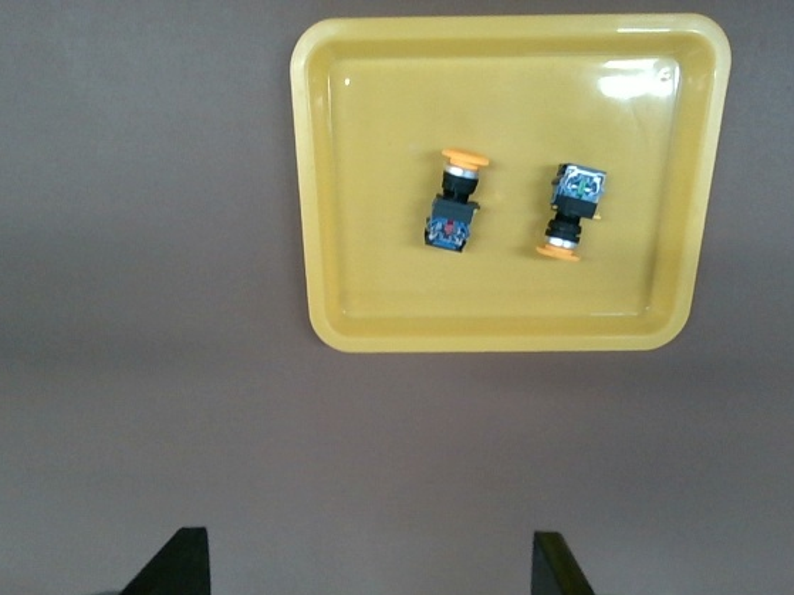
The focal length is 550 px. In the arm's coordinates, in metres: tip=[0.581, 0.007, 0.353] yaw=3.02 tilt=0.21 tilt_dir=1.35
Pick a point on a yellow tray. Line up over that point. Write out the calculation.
Yellow tray: pixel (328, 304)
Spot straight below the gripper: (404, 284)
Error right in the picture: about -0.068 m
Error up in the picture: about -0.014 m
Picture right, in the arm's axes = (cos(yaw), sin(yaw)) = (cos(3.02), sin(3.02)) = (-0.993, 0.121)
Picture up, in the arm's axes = (-sin(yaw), cos(yaw)) = (-0.121, -0.993)
Move = error right * picture right + error up * picture up = -0.068 * (-0.993, 0.121) + (-0.014) * (-0.121, -0.993) = (0.069, 0.006) m
Goal = tip + move = (0.581, 0.007) + (0.069, 0.006) = (0.650, 0.013) m
Distance to move = sqrt(0.069^2 + 0.006^2) = 0.069 m
Lined up before the move (within 0.02 m)? 0.069 >= 0.02, so no
